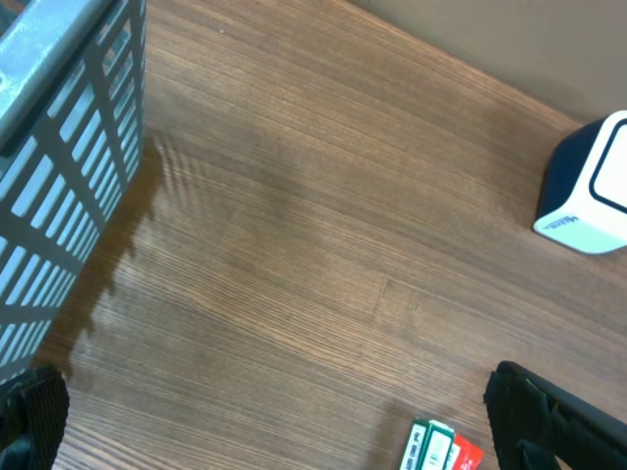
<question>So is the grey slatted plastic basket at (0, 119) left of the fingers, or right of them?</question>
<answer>left</answer>
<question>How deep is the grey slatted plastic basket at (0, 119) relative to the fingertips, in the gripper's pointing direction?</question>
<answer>around 1.9 in</answer>
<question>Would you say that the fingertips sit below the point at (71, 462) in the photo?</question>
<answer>no</answer>
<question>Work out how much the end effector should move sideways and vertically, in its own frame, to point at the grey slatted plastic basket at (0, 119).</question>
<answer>3.0 in left; 2.0 in up</answer>
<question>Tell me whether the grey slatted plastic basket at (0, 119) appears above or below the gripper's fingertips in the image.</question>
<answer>above</answer>
